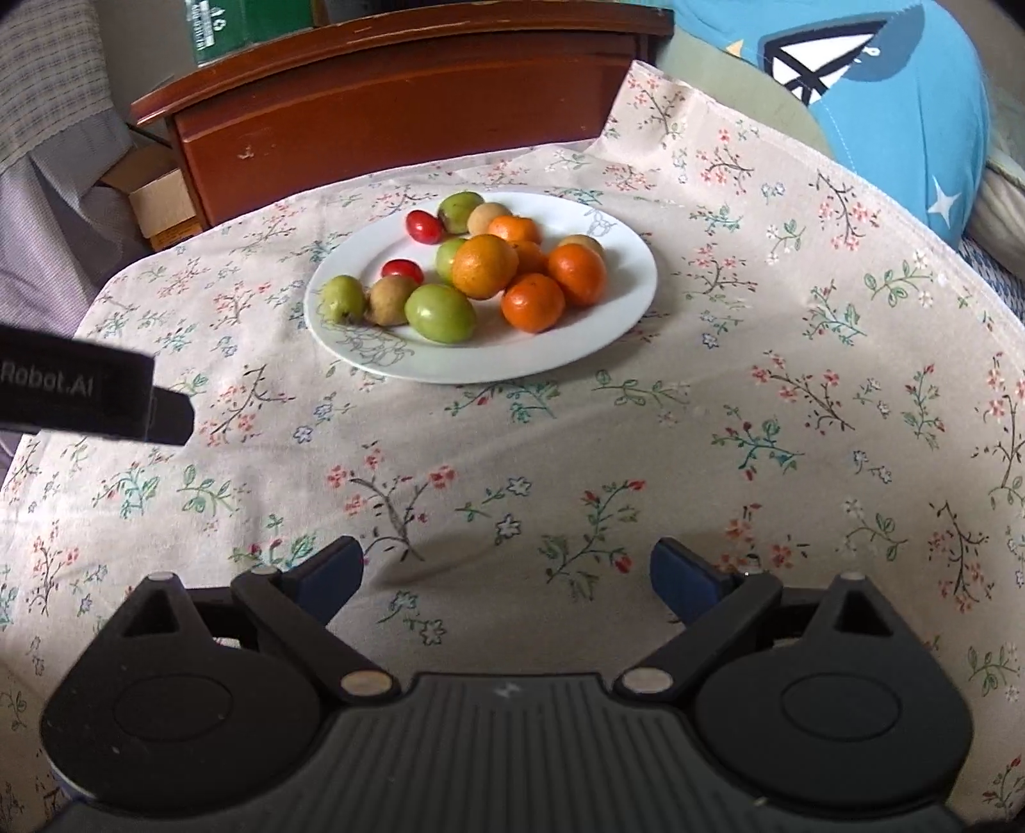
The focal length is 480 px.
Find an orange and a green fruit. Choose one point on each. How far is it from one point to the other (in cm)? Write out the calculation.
Orange: at (535, 302), depth ≈ 21.9 cm
Green fruit: at (439, 311), depth ≈ 21.8 cm
Gap in the image plane ≈ 4.5 cm
Depth gap = 21.9 - 21.8 = 0.1 cm
Distance = sqrt(gap in the image plane^2 + depth gap^2) = sqrt(4.5^2 + 0.1^2) = 4.5 cm
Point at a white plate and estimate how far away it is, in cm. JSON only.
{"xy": [500, 354], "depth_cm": 21.9}
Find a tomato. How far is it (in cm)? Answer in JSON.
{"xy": [425, 227], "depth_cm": 29.3}
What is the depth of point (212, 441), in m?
0.210
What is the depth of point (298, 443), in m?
0.203
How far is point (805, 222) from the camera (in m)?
0.242
